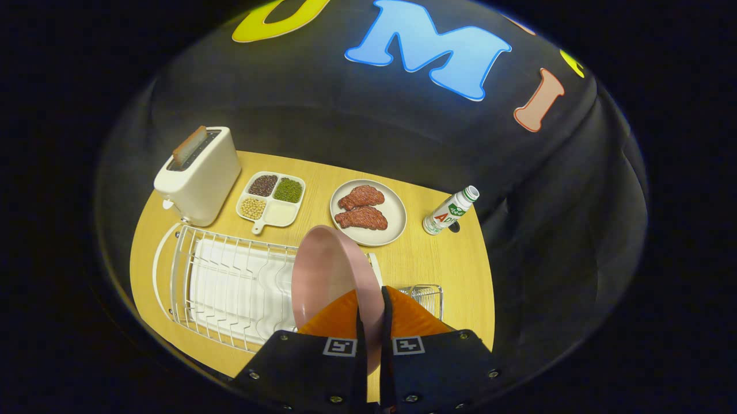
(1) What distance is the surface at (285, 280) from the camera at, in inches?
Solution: About 12.8 in from the camera.
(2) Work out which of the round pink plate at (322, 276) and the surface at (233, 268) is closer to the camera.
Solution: Should be the round pink plate at (322, 276).
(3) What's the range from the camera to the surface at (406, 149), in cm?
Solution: 52.1 cm.
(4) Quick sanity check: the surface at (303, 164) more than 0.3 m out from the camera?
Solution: Yep.
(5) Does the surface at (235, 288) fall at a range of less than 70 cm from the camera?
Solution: Yep.
